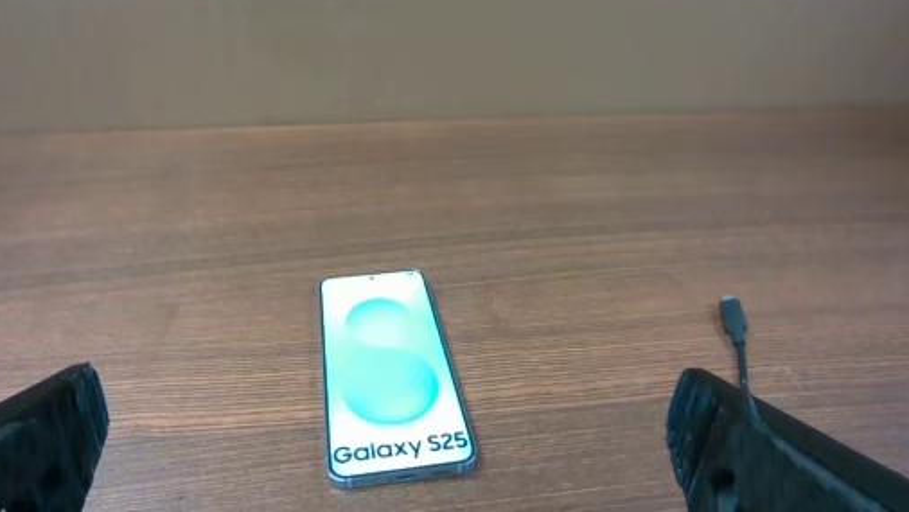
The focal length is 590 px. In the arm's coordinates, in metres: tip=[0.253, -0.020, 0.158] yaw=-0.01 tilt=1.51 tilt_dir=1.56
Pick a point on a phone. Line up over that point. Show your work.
Phone: at (401, 439)
Spot straight below the gripper: below the image
Gap right in the image ≈ 0.004 m
Gap up in the image ≈ 0.118 m
Image right, in the arm's axes = (cos(yaw), sin(yaw)) = (cos(-0.01), sin(-0.01)) = (1.000, -0.010)
Image up, in the arm's axes = (-sin(yaw), cos(yaw)) = (0.010, 1.000)
Move = gap right × image right + gap up × image up = 0.004 × (1.000, -0.010) + 0.118 × (0.010, 1.000) = (0.005, 0.118) m
New position = tip + move = (0.253, -0.020) + (0.005, 0.118) = (0.258, 0.098) m
Distance to move = √(0.005² + 0.118²) = 0.118 m
Lined up before moving (within 0.02 m)? 0.118 ≥ 0.02, so no
